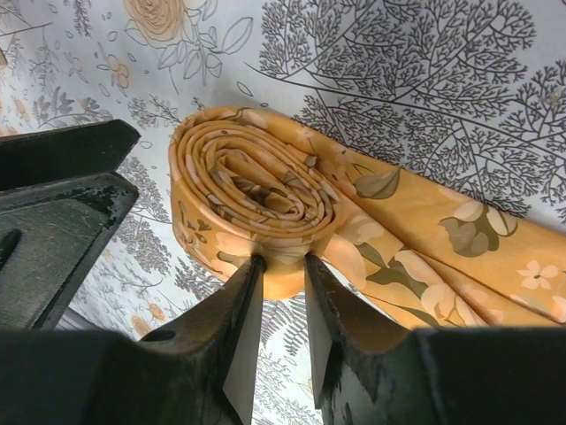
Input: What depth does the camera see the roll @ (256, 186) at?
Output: 14.6 cm
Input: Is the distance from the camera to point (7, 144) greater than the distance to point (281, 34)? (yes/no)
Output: Yes
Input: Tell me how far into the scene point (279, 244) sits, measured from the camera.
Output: 13.5 cm
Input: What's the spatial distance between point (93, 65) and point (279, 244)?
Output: 16.2 cm
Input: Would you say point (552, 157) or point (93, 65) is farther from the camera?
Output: Point (93, 65)
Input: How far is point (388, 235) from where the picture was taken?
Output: 14.6 cm
